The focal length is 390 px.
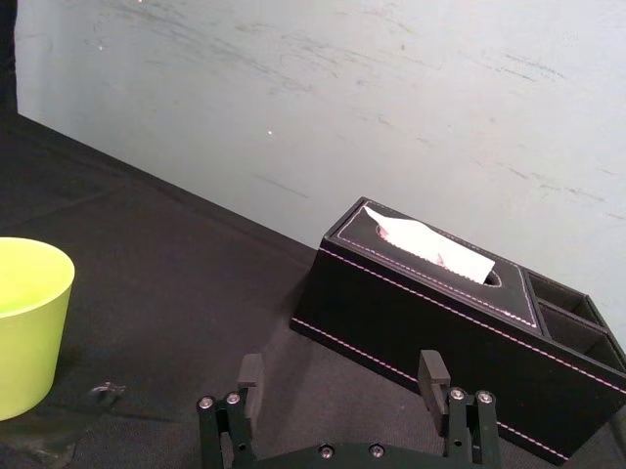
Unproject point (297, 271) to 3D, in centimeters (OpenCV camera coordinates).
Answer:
(-2.1, 3.3, 41.9)

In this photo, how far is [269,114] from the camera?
2.294 feet

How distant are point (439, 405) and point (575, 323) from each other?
239 mm

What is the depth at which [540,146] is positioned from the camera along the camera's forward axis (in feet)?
1.882

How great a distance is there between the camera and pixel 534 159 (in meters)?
0.582

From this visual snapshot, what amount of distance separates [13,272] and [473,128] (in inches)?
23.42

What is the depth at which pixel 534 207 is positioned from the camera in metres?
0.605

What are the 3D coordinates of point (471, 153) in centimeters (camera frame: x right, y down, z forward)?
(24.6, -13.8, 60.9)

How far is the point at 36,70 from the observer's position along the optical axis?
843mm

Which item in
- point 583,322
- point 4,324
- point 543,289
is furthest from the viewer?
point 543,289

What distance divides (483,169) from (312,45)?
345 millimetres

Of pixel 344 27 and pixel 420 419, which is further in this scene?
pixel 344 27

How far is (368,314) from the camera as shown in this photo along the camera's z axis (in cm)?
30.4

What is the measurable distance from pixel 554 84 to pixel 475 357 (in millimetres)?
458

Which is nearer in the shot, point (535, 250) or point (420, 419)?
point (420, 419)

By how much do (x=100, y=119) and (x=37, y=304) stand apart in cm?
79.8

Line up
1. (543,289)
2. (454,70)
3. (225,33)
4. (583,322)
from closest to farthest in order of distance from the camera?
1. (583,322)
2. (543,289)
3. (454,70)
4. (225,33)

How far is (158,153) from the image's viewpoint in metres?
0.811

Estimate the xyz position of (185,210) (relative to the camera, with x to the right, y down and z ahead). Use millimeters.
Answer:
(-156, -36, 455)

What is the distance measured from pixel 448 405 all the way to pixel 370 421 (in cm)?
14.7

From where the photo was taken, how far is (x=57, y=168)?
0.449 meters

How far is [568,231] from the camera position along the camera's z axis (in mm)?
601

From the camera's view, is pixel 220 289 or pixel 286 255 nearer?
pixel 220 289
